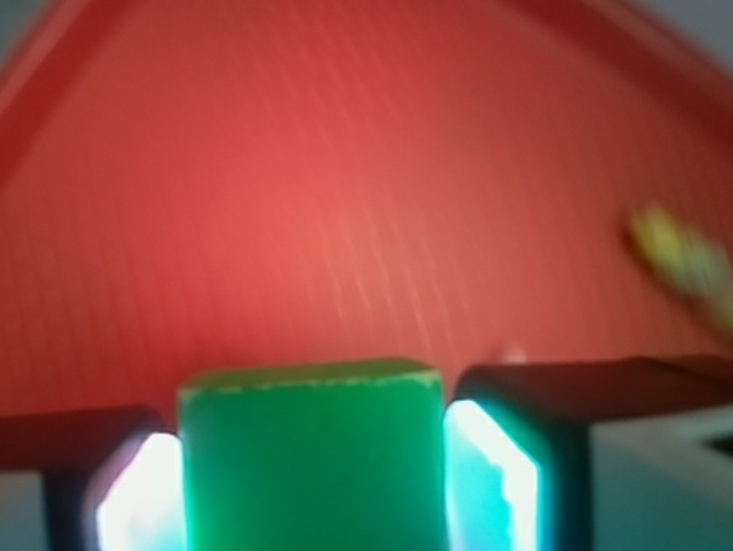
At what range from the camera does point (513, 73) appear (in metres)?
0.165

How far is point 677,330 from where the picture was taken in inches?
6.59

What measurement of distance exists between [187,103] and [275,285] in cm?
6.6

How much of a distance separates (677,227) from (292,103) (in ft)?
0.451

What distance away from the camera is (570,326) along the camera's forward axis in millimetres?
162

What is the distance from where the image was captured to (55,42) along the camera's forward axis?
0.140 m

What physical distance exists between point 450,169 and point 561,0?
0.069 meters

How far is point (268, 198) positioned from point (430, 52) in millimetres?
74

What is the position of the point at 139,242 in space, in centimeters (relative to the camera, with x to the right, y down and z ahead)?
(-7.1, -1.0, 14.3)

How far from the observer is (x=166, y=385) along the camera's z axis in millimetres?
141

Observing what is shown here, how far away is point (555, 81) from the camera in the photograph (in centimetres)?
16.7

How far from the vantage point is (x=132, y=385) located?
5.49 inches

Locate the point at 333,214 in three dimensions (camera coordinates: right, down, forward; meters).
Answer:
(-0.010, -0.019, 0.152)

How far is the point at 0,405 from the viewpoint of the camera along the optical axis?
13.3 centimetres

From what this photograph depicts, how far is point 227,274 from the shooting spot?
146 millimetres

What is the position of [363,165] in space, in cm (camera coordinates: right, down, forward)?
(-0.1, -3.5, 15.5)

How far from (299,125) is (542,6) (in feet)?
0.306

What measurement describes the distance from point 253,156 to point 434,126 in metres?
0.060
